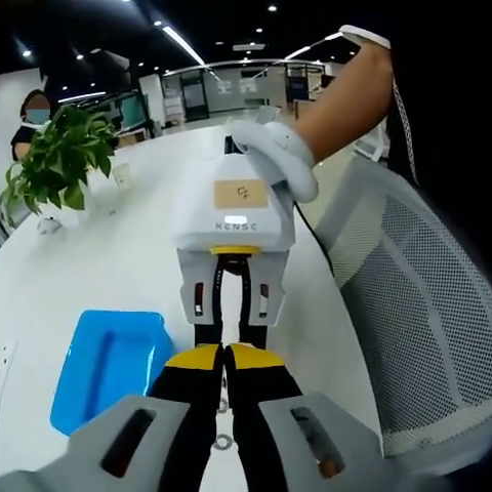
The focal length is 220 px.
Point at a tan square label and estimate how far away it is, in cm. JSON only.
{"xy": [233, 194], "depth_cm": 10.0}
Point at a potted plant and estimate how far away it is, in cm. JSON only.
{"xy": [73, 148], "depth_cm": 39.4}
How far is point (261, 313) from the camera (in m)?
0.16
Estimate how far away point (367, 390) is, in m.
0.16
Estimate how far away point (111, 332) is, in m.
0.26
